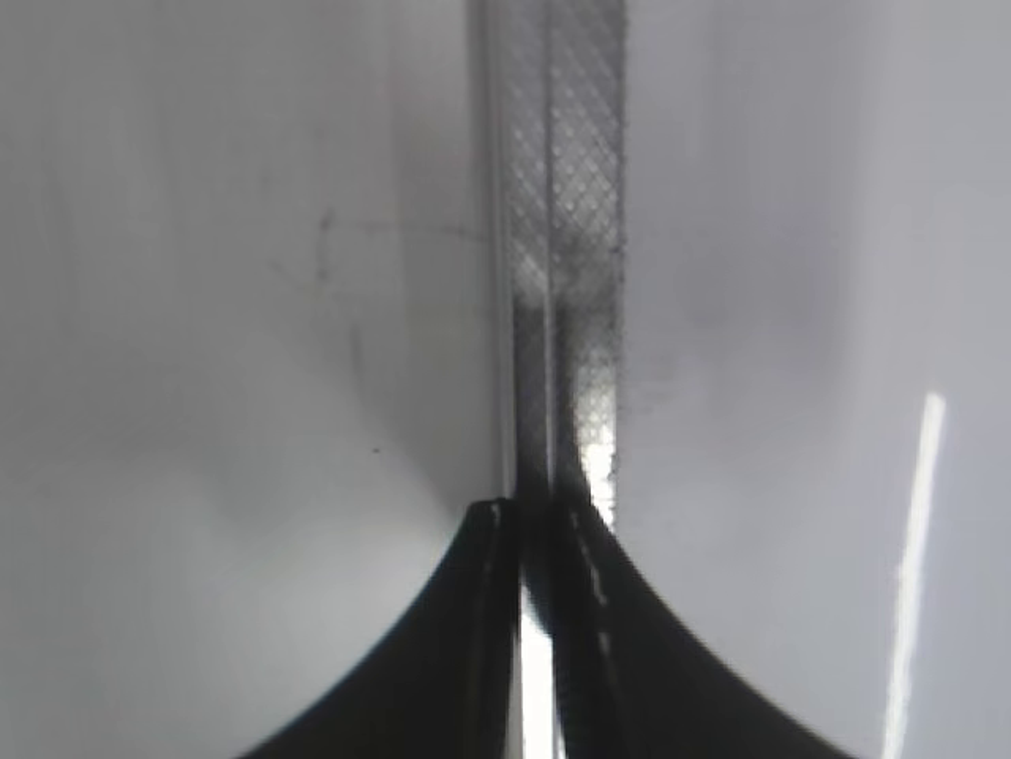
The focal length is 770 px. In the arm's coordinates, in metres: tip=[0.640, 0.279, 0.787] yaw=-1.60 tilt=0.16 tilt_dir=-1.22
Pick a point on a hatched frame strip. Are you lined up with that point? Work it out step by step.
Hatched frame strip: pixel (561, 207)
Where the gripper would land: (516, 545)
Gap right in the picture ≈ 0.005 m
Gap up in the picture ≈ 0.054 m
Picture right, in the arm's axes = (cos(yaw), sin(yaw)) = (cos(-1.60), sin(-1.60)) = (-0.029, -1.000)
Picture up, in the arm's axes = (-sin(yaw), cos(yaw)) = (1.000, -0.029)
Move = gap right * picture right + gap up * picture up = 0.005 * (-0.029, -1.000) + 0.054 * (1.000, -0.029) = (0.054, -0.007) m
Target = tip + move = (0.640, 0.279) + (0.054, -0.007) = (0.694, 0.272) m
Distance to move = sqrt(0.054^2 + (-0.007)^2) = 0.054 m
Lined up (within 0.02 m)? 0.054 >= 0.02, so no
